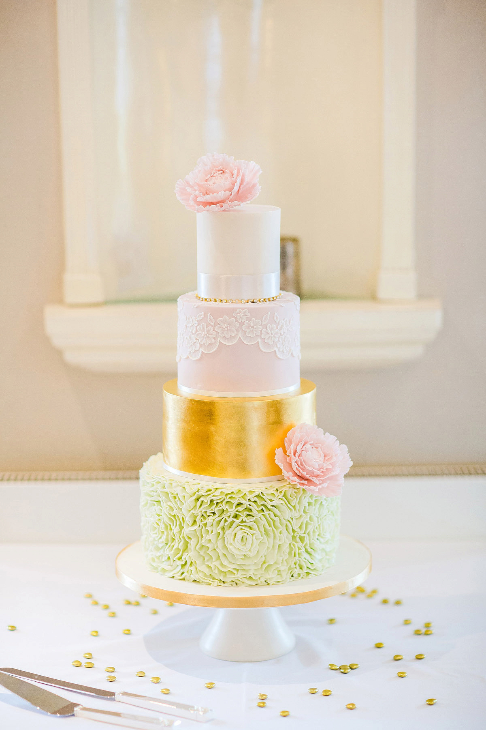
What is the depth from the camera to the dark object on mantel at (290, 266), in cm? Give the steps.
Edges: (290, 237), (290, 292)
Actual size across the view ≈ 14.9 cm
Size in pixels = 292 - 237 = 55 px
Focal length ≈ 720 px
Distance = focal length * actual size / size in pixels = 720 * 14.9 / 55 = 195.1 cm
